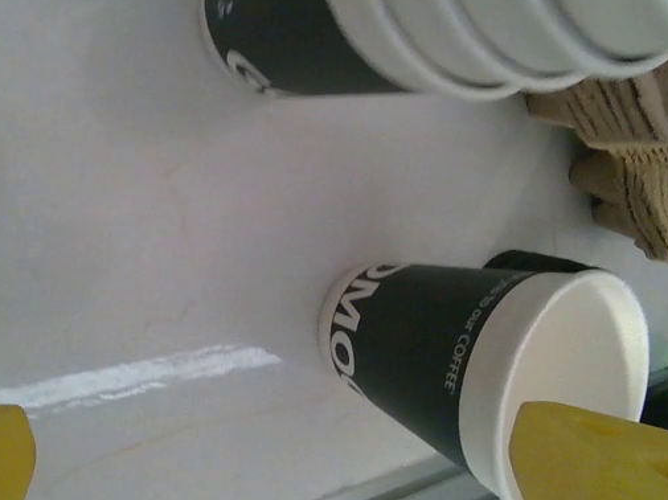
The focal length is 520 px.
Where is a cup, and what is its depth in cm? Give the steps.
Position in the image: (449, 348)
Edge pixels: (420, 435), (548, 273)
Span in the image = sqrt((548 - 420)^2 + (435 - 273)^2) = 206 px
True span: about 7.4 cm
Distance from the camera = focal length * true span / span in the image = 520 * 7.4 / 206 = 18.7 cm
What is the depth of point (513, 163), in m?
0.314
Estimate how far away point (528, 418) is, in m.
0.088
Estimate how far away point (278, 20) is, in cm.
15.3
